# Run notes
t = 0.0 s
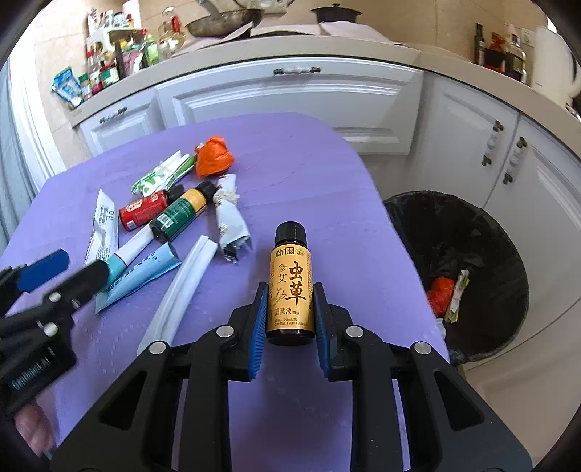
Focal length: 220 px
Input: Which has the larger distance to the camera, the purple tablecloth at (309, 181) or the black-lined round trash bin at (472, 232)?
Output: The black-lined round trash bin.
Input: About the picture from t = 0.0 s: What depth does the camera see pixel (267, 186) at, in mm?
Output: Around 208 mm.
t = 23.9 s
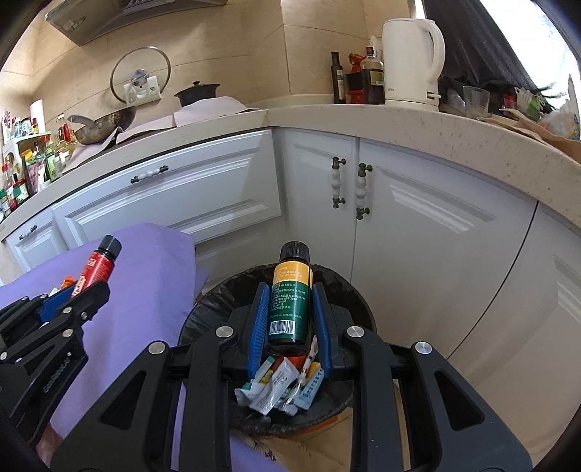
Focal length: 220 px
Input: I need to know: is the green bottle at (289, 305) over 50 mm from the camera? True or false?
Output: True.
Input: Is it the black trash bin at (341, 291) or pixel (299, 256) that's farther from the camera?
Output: The black trash bin at (341, 291).
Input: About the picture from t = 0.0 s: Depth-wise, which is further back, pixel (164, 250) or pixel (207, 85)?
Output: Pixel (207, 85).
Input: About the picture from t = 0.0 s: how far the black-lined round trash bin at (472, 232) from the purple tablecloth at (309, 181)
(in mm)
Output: Around 312 mm.
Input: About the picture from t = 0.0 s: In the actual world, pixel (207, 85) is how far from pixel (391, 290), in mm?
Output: Around 615 mm.
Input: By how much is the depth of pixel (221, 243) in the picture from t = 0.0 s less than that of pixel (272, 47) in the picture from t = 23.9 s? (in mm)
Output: 547 mm.
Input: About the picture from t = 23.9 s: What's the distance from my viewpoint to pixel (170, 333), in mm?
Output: Around 228 mm.
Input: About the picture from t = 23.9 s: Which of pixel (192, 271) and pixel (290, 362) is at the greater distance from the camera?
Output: Pixel (192, 271).
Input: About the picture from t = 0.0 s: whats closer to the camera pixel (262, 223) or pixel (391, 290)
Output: Pixel (391, 290).
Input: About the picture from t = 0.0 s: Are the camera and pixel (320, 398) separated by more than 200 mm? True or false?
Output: False.
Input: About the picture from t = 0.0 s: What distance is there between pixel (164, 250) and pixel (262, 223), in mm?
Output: Around 77 mm.
